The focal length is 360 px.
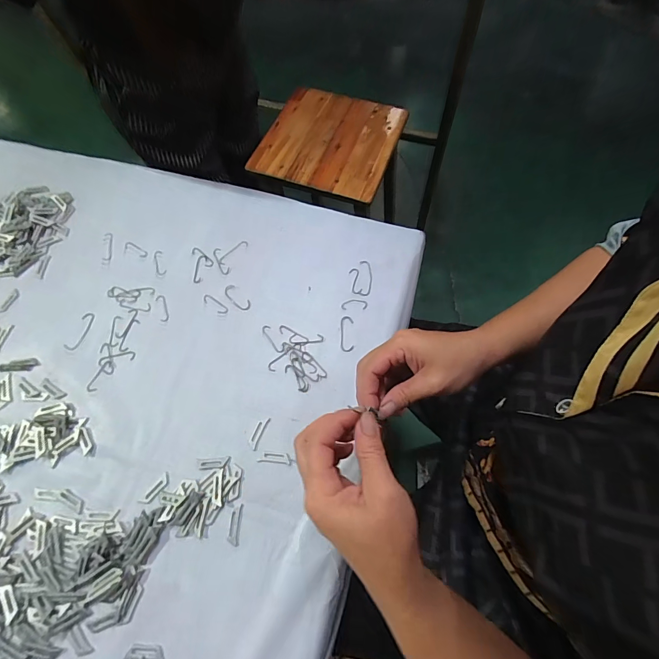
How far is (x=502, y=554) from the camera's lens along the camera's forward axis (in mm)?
360

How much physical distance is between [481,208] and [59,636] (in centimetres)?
170.4

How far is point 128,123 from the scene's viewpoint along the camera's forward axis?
74.9 cm

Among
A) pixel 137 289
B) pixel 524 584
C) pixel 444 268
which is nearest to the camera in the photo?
pixel 524 584

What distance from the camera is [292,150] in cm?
78.0

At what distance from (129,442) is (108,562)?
0.359 ft

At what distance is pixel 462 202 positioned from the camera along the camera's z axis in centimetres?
150.9

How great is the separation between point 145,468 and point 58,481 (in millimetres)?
91

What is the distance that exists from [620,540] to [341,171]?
0.72m

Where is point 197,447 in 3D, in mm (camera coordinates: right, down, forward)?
(-141, 125, 411)

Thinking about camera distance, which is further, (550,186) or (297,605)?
(550,186)

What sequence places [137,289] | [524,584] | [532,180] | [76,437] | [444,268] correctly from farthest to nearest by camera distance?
[532,180] → [444,268] → [137,289] → [76,437] → [524,584]

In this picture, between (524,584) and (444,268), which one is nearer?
(524,584)

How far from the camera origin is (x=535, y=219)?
157.0cm

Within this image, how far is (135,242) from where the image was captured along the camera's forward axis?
1.696 ft

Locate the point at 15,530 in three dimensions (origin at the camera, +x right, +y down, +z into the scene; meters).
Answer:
(-0.311, 0.198, 0.396)

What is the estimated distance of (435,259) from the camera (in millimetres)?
1405

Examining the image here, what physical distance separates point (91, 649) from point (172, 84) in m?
0.85

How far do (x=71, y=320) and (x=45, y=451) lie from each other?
159mm

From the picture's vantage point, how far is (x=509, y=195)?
1.55 m

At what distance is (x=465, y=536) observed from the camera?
39.0 cm

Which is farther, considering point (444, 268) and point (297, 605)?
point (444, 268)

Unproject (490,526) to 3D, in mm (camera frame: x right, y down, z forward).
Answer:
(165, 199, 370)
